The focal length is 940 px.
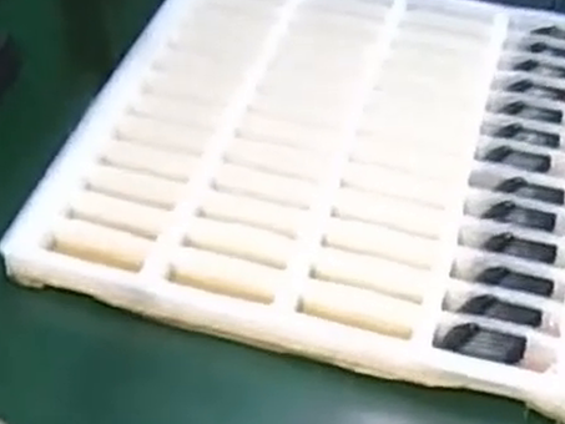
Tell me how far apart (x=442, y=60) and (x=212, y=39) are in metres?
0.171

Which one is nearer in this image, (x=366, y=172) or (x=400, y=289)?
(x=400, y=289)

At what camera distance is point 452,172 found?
60.0 centimetres

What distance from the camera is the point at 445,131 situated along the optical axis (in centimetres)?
62.6

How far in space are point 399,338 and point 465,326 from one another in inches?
1.45

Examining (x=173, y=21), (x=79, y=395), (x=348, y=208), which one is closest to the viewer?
(x=79, y=395)

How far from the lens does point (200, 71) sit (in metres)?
0.677

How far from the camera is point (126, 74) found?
666mm

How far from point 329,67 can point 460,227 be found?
176mm

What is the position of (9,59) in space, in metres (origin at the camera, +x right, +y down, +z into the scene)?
(-0.203, -0.114, 0.698)

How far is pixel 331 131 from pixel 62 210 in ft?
0.610

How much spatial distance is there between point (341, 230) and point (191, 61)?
0.633 ft

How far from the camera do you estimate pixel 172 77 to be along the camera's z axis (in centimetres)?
67.2

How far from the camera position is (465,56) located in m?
0.676

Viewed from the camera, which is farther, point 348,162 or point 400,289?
point 348,162

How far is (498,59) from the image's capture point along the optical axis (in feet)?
2.209

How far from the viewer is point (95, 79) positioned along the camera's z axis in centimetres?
66.4

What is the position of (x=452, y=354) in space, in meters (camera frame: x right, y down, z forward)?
(0.091, 0.077, 0.504)

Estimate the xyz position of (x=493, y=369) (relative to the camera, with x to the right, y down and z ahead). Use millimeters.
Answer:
(113, 84, 501)

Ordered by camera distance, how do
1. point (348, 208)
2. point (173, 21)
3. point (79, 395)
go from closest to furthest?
point (79, 395) → point (348, 208) → point (173, 21)

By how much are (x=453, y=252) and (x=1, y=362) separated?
26.2 centimetres

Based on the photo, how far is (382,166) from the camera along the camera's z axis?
0.610 meters
